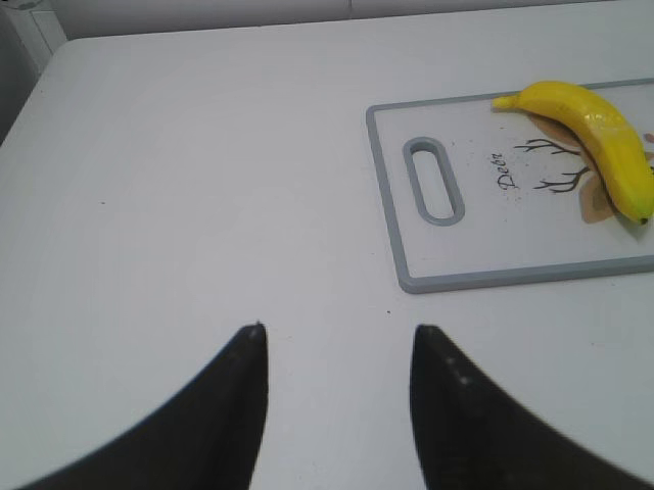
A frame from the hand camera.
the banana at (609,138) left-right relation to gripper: Right
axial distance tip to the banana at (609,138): 13 inches
